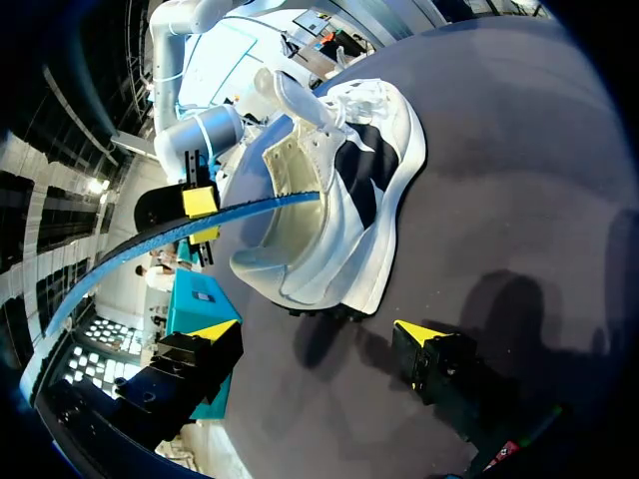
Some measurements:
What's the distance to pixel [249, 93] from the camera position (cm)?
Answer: 292.3cm.
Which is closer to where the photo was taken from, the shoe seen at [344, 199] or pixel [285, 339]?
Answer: The shoe seen at [344, 199].
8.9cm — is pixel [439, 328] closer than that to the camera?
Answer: No.
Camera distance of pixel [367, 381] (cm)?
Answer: 15.8cm.
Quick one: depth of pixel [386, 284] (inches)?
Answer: 7.1in.
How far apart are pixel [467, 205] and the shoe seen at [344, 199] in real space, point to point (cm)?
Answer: 10.4cm.
